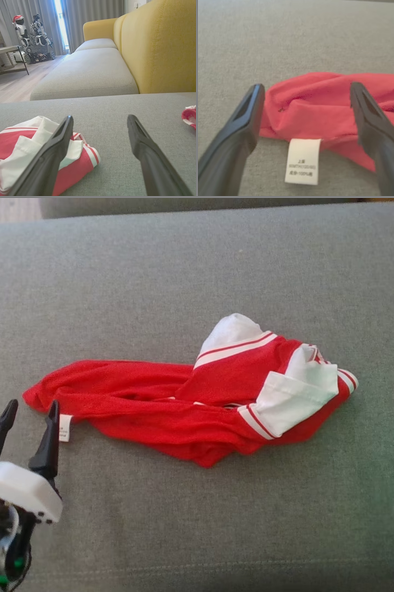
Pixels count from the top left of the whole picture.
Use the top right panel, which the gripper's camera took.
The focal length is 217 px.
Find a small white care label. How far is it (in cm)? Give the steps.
Location: (303, 167)
Edge pixels: (286, 160), (318, 162)
Span in pixels = √((318 − 286)² + (162 − 160)²) = 32 px
Physical span ≈ 2.3 cm
Distance from the camera = focal length × physical span / span in pixels = 217 × 2.3 / 32 = 15.6 cm
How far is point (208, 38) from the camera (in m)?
0.268
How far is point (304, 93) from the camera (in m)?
0.187
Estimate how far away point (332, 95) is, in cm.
19.2
